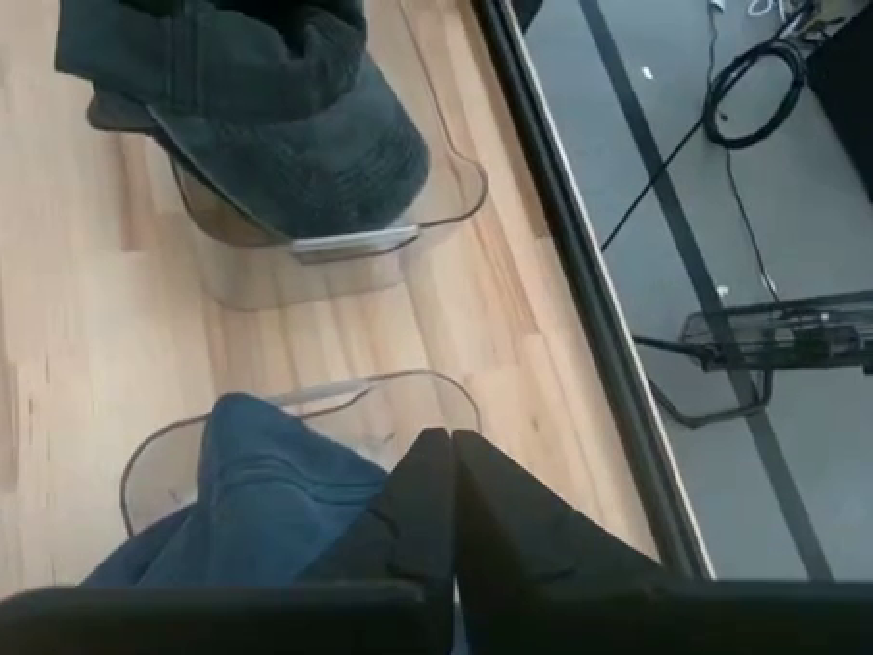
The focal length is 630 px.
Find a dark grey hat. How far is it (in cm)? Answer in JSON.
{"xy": [245, 79], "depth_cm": 27.9}
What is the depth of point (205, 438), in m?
0.270
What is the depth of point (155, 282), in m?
0.398
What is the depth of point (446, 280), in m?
0.459
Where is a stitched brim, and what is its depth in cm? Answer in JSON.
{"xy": [322, 174], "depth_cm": 33.4}
